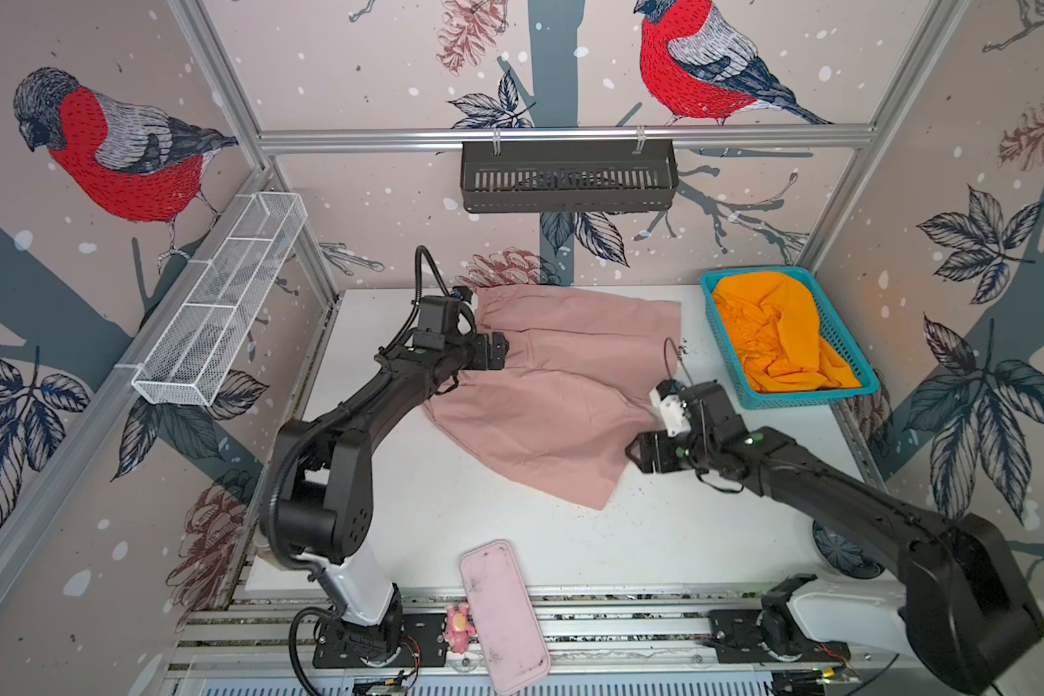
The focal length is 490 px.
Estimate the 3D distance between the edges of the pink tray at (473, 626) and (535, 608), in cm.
9.6
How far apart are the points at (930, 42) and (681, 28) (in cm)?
40.6
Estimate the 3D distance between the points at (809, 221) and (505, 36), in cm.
77.9
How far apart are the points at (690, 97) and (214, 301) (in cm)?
91.3
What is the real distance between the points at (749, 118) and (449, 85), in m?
0.578
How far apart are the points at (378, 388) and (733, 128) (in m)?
0.818
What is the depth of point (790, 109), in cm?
93.3
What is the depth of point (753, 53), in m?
0.860
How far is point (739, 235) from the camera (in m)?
1.149
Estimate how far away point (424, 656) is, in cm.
72.4
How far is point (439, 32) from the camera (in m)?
0.835
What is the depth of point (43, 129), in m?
0.566
